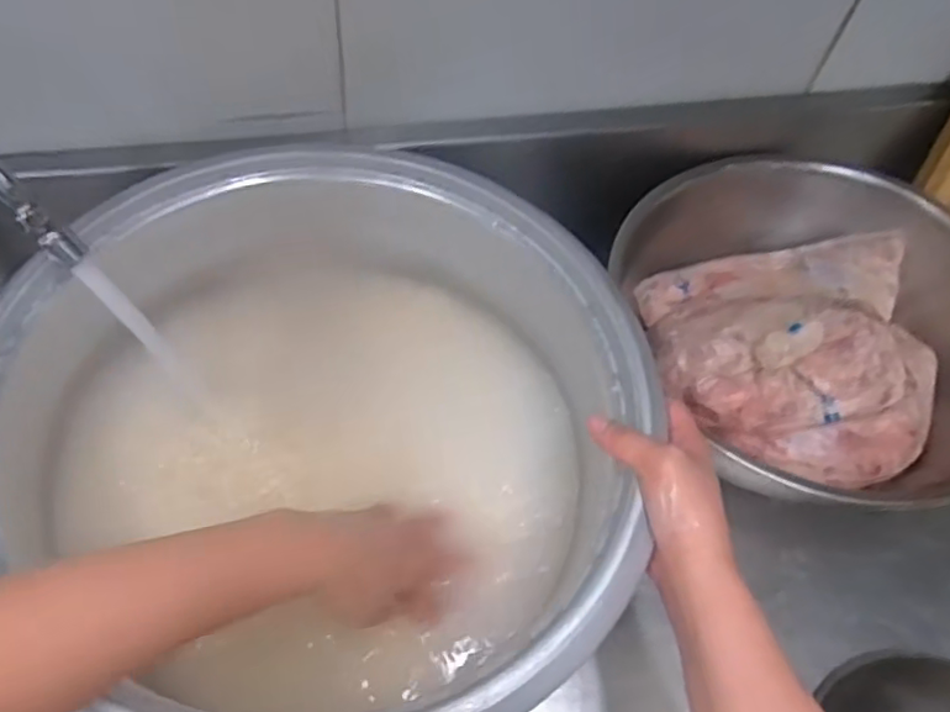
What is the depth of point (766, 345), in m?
0.523
